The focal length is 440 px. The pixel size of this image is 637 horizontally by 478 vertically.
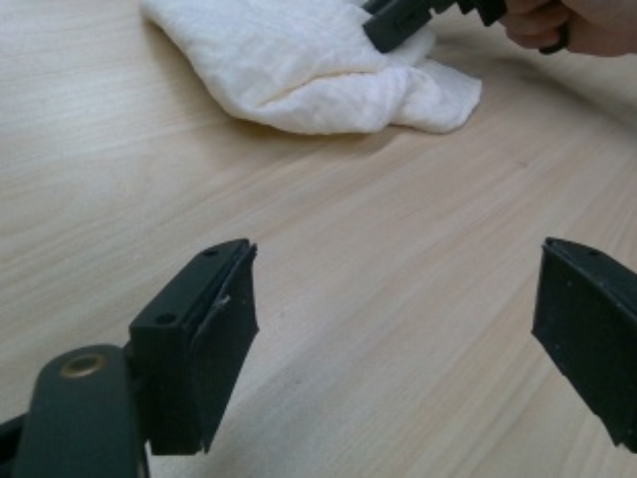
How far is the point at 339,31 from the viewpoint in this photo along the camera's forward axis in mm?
265

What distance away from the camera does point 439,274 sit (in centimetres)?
18.7

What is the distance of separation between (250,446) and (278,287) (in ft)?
0.185

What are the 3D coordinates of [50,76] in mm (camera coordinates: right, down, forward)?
(-126, -76, 218)

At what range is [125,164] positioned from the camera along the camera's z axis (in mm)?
191

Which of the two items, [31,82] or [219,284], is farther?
[31,82]

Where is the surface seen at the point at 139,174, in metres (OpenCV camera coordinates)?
(-0.073, -0.027, 0.189)

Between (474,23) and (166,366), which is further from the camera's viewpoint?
(474,23)

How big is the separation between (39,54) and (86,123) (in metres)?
0.058

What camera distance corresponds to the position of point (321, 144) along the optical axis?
0.747ft

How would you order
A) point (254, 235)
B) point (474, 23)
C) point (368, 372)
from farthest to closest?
point (474, 23)
point (254, 235)
point (368, 372)

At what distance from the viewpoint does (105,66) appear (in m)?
0.232

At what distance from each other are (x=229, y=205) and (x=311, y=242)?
0.123ft

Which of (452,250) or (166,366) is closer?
(166,366)

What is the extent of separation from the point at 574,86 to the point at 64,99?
0.358 meters

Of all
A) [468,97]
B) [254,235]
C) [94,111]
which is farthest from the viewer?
[468,97]

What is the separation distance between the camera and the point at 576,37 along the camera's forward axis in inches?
11.66

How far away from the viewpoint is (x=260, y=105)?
0.210 metres

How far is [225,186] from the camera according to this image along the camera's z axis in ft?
0.638

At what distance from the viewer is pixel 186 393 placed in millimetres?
70

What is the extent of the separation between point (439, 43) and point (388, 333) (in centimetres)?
26.8

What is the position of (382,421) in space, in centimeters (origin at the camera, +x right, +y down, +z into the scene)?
(2.1, 5.9, 14.2)
